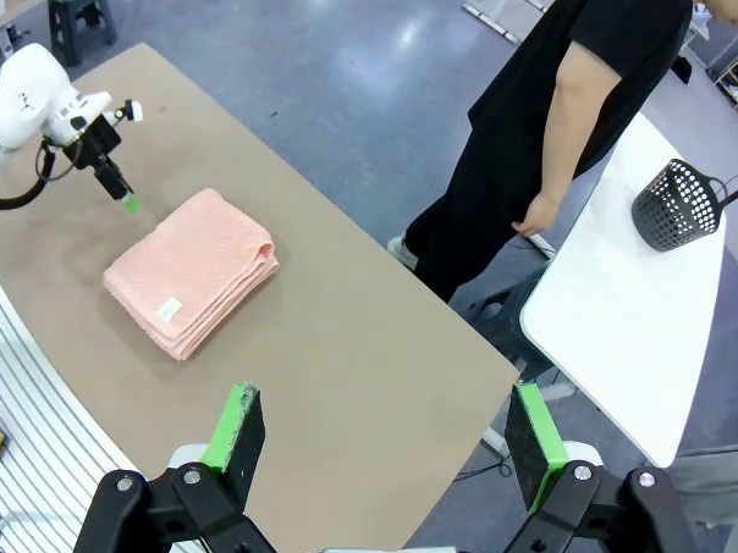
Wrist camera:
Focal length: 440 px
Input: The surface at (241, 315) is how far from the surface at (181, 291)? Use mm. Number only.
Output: 116
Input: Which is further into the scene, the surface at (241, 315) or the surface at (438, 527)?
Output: surface at (438, 527)
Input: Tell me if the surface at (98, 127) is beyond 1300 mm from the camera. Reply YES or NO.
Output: NO.
